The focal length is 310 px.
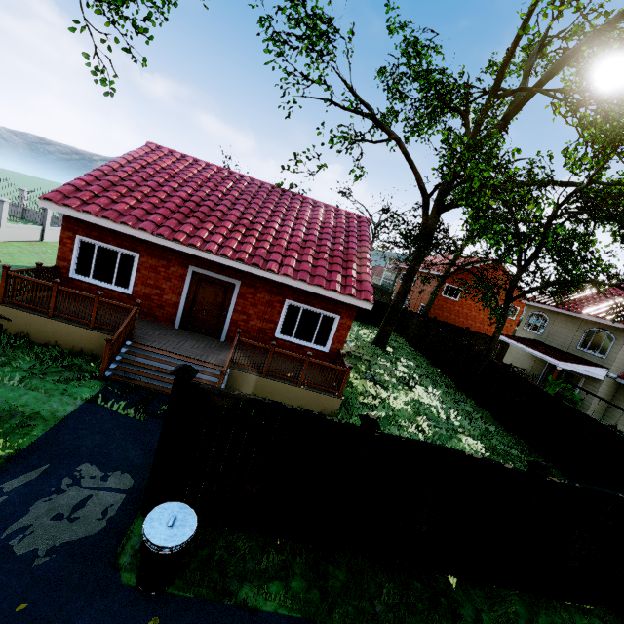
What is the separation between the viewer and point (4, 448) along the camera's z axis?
5.32 metres

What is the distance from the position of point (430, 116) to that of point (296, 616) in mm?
24800

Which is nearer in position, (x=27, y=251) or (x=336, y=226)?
(x=336, y=226)

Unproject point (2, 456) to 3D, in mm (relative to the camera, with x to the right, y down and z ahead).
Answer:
(-5135, 2402, 5176)

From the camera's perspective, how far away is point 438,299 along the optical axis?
110 feet

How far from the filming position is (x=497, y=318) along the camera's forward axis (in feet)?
46.2

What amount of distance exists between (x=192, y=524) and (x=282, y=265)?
758 cm

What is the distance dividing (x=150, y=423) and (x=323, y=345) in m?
6.02

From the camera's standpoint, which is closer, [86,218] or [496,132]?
[86,218]

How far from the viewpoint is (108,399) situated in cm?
725

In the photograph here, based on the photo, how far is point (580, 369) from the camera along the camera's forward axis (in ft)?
60.1

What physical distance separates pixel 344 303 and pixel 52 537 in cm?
885

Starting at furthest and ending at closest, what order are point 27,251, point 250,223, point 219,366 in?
point 27,251, point 250,223, point 219,366

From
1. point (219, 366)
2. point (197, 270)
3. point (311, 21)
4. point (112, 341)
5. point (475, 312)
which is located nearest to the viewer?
point (112, 341)

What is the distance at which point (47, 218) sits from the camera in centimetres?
1956

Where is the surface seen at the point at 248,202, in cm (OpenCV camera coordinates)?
(-260, -447, 1270)

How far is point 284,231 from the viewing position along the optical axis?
1177cm

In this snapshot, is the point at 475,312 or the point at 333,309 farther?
the point at 475,312

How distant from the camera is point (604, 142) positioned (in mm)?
9273

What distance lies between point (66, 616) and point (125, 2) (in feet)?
57.3

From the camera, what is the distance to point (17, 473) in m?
4.99

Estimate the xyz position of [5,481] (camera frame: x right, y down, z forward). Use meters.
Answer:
(-4.74, 2.62, 4.82)

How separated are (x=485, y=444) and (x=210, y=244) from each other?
477 inches
